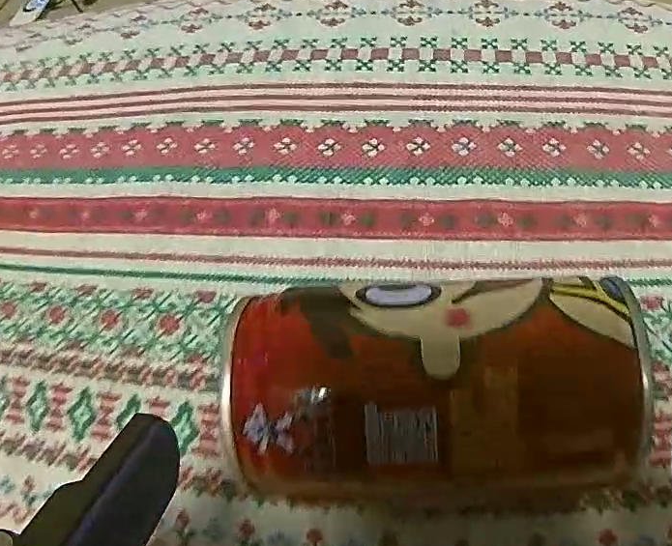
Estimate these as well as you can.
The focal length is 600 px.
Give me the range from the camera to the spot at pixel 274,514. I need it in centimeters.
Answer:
14.2 cm.
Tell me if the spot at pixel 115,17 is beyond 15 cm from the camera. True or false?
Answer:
True.
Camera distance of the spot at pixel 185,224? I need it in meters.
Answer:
0.180 m.
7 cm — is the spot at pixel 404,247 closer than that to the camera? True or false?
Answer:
False.
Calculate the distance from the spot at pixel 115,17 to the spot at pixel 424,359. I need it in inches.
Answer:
8.3 in.
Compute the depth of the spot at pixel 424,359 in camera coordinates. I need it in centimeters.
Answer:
10.3 cm.
